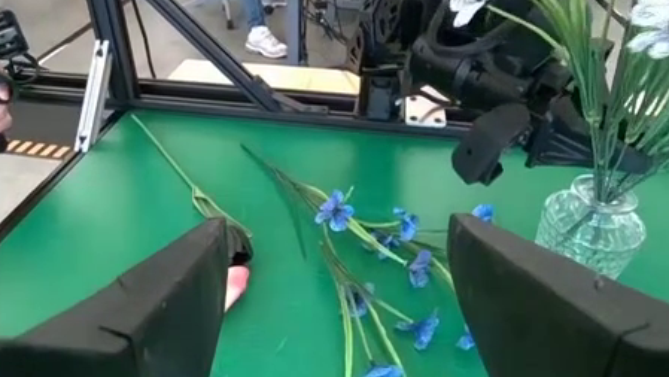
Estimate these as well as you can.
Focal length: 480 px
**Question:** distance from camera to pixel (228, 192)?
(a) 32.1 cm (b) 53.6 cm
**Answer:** (b) 53.6 cm

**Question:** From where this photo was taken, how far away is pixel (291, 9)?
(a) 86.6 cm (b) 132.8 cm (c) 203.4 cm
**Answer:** (c) 203.4 cm

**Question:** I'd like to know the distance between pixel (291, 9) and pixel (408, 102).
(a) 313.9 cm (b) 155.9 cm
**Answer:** (b) 155.9 cm

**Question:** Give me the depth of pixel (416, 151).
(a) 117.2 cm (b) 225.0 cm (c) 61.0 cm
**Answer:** (c) 61.0 cm

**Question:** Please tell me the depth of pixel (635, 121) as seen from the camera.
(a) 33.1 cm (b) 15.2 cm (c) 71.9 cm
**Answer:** (a) 33.1 cm

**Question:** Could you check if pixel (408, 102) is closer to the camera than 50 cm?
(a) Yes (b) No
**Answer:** (b) No

